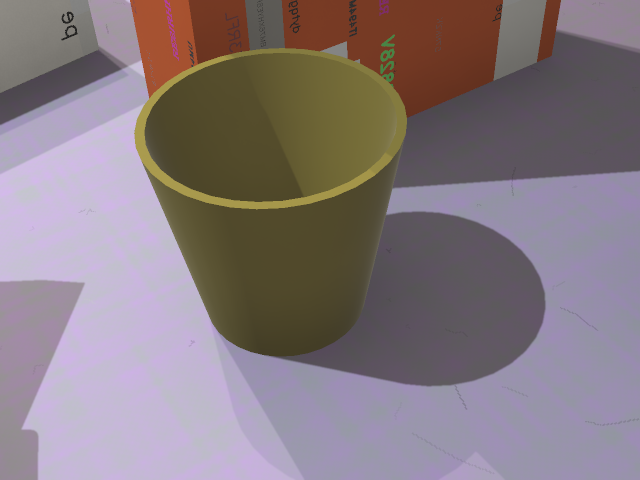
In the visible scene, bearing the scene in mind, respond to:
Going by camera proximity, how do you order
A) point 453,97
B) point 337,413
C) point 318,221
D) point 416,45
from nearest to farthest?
1. point 318,221
2. point 337,413
3. point 416,45
4. point 453,97

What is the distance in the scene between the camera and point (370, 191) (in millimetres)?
249

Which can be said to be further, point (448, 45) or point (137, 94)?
point (137, 94)

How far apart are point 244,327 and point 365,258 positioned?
0.05 meters

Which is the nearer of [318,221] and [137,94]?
[318,221]

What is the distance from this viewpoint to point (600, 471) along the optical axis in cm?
26.2

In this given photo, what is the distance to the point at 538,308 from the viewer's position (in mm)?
310

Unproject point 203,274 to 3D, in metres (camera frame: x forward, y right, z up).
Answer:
(0.274, -0.036, -0.011)

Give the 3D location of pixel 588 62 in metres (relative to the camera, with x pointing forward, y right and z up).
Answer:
(0.424, 0.129, 0.085)

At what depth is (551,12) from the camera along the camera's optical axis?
16.08 inches

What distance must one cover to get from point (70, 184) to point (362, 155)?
0.14 meters

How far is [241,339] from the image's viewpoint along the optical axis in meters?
0.29

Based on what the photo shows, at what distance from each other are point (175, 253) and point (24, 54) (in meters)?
0.15

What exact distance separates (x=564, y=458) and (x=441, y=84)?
188mm

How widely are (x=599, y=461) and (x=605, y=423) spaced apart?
0.01 metres

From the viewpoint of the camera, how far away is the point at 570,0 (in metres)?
0.47

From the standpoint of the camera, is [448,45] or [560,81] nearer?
[448,45]

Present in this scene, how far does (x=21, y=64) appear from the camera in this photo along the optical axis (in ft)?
1.38

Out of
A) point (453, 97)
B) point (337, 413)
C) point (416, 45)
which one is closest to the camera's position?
point (337, 413)

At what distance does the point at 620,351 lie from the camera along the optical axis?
29.5cm

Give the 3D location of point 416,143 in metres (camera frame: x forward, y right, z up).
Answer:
(0.382, 0.042, 0.042)

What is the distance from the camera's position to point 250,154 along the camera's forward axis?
31.2 centimetres

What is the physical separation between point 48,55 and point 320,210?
0.794 ft
